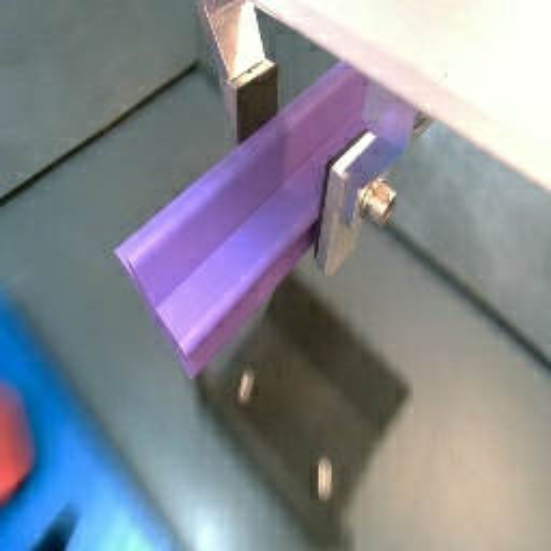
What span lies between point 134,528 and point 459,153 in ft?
1.128

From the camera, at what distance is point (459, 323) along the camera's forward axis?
31.1cm

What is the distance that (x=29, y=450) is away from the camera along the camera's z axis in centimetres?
19.4

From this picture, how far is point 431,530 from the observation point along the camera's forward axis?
0.239m

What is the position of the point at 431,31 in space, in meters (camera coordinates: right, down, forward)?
(0.031, -0.035, 0.063)

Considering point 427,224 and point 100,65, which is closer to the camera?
point 427,224

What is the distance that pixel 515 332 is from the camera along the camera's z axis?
0.306m

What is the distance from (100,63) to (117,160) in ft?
0.270

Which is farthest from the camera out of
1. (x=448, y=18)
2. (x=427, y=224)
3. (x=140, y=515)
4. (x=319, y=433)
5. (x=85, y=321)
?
(x=427, y=224)

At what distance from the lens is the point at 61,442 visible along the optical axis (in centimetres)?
19.9

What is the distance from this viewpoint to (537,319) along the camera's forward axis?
297 millimetres

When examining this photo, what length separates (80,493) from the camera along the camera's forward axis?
18.9 centimetres

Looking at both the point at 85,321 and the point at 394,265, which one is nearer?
the point at 85,321

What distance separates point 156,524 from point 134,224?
20.2cm

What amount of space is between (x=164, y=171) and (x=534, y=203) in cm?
35.5

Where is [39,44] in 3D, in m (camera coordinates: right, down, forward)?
(-0.228, -0.174, 0.332)

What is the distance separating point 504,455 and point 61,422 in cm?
32.2

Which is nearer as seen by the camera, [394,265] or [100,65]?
[394,265]

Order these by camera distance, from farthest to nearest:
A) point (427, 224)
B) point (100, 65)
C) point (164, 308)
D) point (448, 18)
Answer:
point (100, 65), point (427, 224), point (164, 308), point (448, 18)

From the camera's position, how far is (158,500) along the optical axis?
0.770 feet

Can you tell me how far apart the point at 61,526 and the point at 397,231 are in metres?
0.324

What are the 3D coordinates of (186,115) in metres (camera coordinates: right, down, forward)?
(-0.099, -0.146, 0.402)

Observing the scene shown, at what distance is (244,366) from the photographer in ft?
0.893
